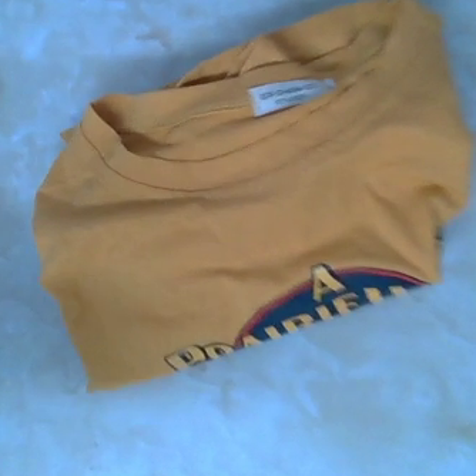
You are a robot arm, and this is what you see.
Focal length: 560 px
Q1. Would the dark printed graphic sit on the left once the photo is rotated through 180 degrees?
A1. yes

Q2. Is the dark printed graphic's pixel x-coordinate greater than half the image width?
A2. yes

